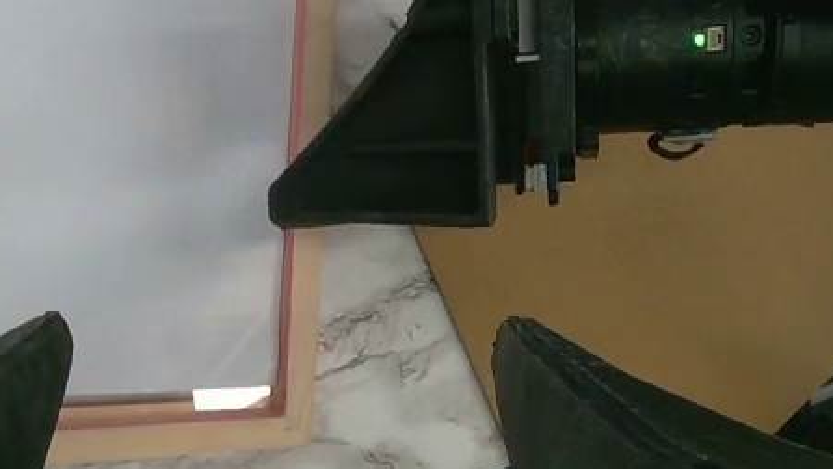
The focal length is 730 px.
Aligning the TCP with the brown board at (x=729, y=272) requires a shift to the right.
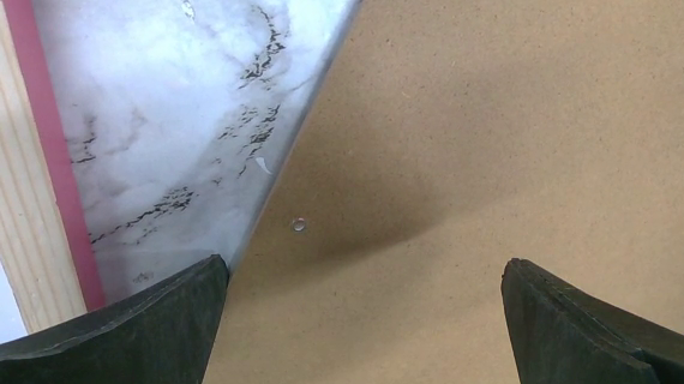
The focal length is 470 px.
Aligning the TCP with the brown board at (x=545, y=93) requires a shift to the right.
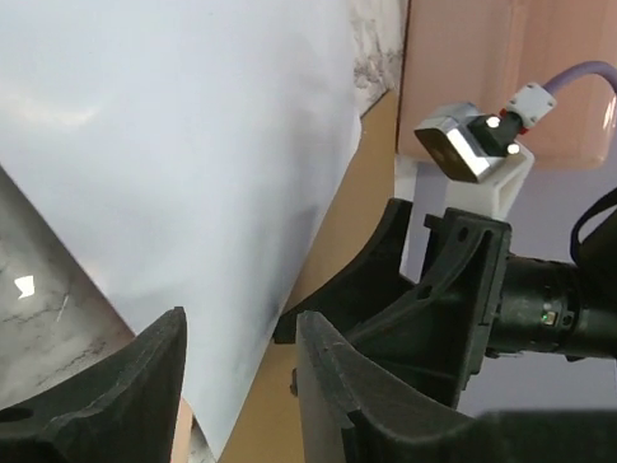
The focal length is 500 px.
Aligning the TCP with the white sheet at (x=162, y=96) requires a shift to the left.
